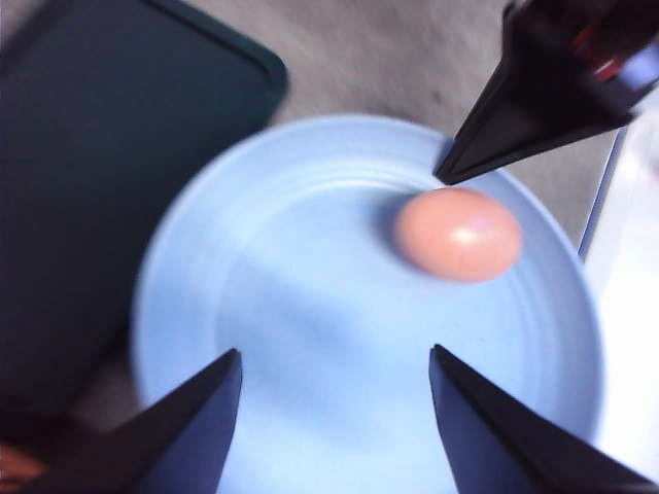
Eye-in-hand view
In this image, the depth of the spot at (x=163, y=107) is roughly 29.6 centimeters.
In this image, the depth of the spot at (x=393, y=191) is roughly 25.1 centimeters.
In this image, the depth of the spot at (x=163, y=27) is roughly 31.3 centimeters.
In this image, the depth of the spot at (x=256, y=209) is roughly 23.6 centimeters.
